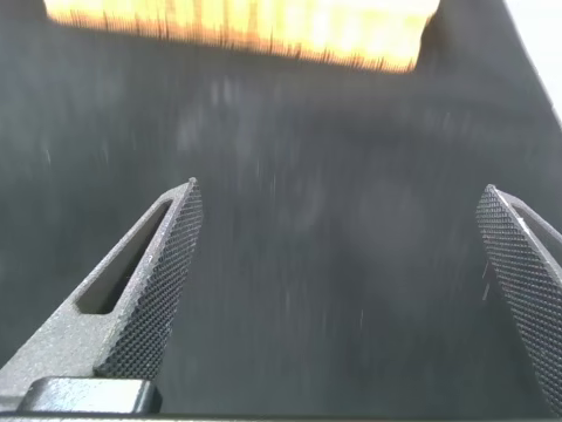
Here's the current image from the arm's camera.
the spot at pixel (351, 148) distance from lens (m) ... 0.319
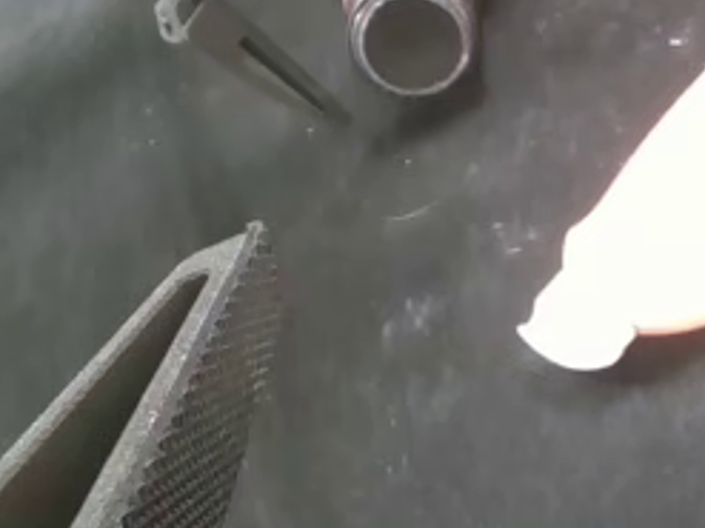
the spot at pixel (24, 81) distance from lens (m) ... 0.539
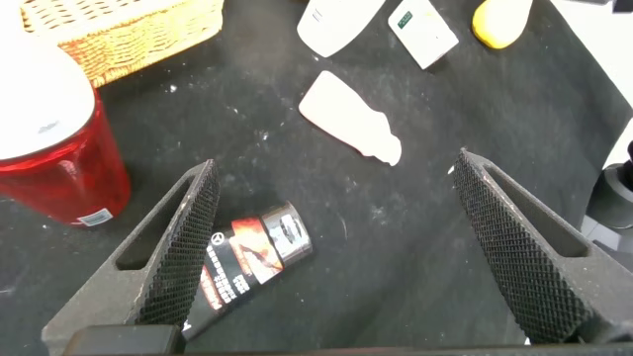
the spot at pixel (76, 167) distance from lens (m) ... 0.134
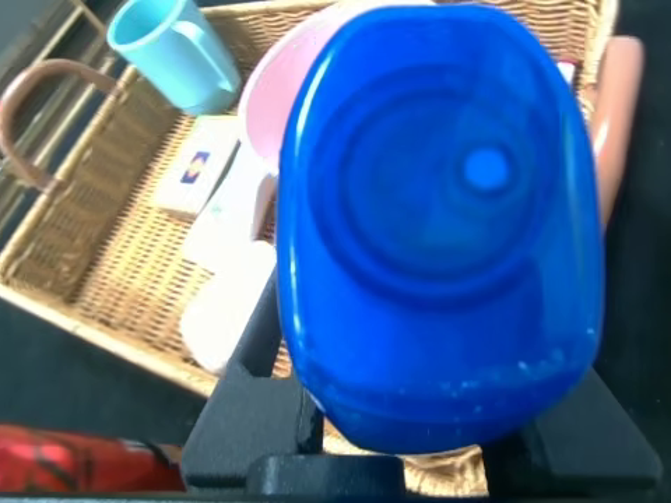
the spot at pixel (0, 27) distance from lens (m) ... 2.126
